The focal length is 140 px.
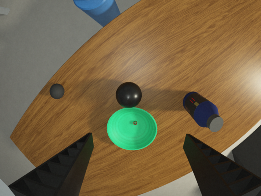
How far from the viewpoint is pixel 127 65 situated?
0.988ft

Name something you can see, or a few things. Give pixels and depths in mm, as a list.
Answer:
- nut (135, 123): 336 mm
- bowl (130, 132): 348 mm
- bottle (203, 111): 224 mm
- ball (128, 94): 264 mm

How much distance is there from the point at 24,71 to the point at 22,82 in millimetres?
115

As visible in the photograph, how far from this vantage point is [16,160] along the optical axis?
4.956 feet

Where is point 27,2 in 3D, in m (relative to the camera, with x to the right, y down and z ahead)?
(-1.043, -0.962, 0.836)

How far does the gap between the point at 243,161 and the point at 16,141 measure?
1850 mm

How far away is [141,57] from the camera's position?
294 mm

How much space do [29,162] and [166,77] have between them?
2.226 meters

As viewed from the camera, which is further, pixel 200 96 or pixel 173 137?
pixel 173 137

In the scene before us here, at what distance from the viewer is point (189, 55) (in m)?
0.285

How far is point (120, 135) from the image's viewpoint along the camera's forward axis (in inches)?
13.74

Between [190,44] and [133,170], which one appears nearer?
[190,44]

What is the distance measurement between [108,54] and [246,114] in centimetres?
45.0

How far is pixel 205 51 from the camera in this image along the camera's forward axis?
0.914 ft

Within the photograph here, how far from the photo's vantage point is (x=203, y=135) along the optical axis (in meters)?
0.347

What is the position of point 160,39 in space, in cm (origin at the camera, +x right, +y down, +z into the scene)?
(6.6, -13.2, 27.9)

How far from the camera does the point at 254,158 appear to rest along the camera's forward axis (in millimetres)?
891
